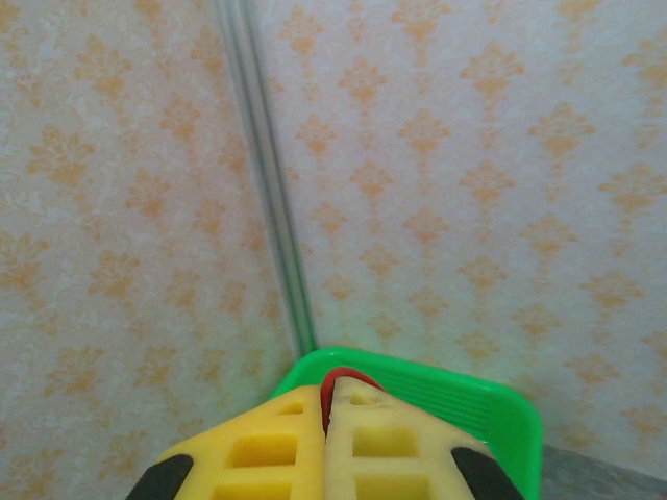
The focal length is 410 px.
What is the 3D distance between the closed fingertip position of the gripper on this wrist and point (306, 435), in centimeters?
2.6

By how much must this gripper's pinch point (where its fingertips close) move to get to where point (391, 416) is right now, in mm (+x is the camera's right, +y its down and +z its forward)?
(10, -5, -20)

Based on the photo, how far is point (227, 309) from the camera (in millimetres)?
565

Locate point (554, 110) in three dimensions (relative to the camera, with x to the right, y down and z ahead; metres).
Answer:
(0.227, -0.140, 0.407)

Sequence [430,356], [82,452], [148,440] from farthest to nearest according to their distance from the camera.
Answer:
1. [430,356]
2. [148,440]
3. [82,452]

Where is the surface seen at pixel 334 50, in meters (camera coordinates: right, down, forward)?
(0.006, -0.235, 0.478)

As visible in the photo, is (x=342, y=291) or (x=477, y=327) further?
(x=342, y=291)

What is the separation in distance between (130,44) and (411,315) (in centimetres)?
49.0

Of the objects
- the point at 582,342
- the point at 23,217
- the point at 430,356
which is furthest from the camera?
the point at 430,356

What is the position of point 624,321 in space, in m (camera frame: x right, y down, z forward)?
(0.347, 0.082, 0.475)

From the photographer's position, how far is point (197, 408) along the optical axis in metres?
0.534

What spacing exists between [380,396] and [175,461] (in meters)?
0.040

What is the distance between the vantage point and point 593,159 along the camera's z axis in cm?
41.2

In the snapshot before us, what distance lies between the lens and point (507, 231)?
490mm

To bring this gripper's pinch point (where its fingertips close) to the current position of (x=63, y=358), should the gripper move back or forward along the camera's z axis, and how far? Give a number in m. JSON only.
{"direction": "forward", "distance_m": 0.277}

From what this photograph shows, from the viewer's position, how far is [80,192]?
1.208ft

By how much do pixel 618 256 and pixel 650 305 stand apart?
0.070 m

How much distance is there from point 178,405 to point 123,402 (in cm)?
8.4

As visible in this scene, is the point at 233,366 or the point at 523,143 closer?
the point at 523,143

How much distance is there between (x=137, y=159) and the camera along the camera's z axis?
0.415m

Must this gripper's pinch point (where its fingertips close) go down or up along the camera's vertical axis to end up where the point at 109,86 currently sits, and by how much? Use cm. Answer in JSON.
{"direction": "up", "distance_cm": 18.9}

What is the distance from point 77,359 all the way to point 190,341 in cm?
14.2

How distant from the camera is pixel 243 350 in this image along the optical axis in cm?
60.7

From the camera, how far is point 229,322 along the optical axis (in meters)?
0.572

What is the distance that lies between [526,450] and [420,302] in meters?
0.229

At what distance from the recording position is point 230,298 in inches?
22.28

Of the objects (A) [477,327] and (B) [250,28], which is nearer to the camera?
(B) [250,28]
